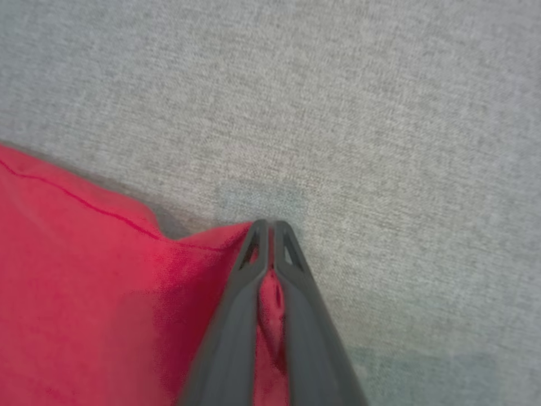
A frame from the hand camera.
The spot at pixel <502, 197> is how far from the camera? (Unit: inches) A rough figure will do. 4 in.
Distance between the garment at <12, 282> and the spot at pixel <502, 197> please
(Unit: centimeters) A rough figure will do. 19 cm.
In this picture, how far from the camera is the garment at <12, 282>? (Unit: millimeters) 96 mm.
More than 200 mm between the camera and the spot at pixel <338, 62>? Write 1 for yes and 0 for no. 0
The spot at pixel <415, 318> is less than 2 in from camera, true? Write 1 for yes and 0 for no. 0
